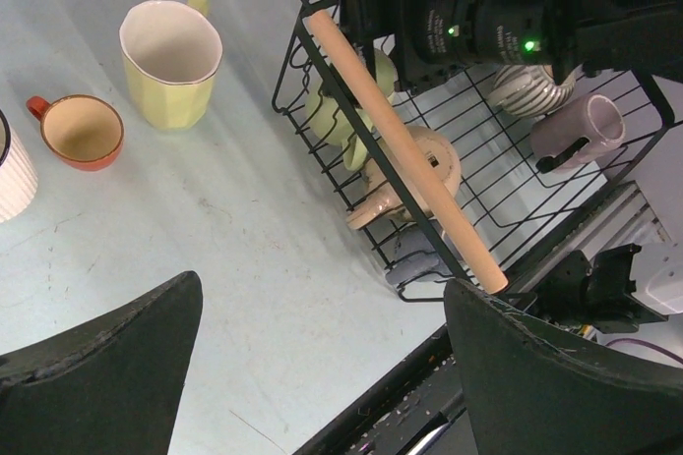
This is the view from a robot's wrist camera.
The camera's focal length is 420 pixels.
Operator: What's the approach-axis offset to the wooden handle from the fingertips in cm? Just the number.
Robot: 17.2
Operator: Is 20 centimetres more than the distance from the fingertips to the pale yellow cup located at <170, 59>?
Robot: No.
Operator: Do you know how far the fingertips are from the orange-red cup located at <84, 131> in cm? Just the number.
Robot: 36.2
Operator: is it lined up with the wooden handle within 4 centimetres or not
Robot: No.
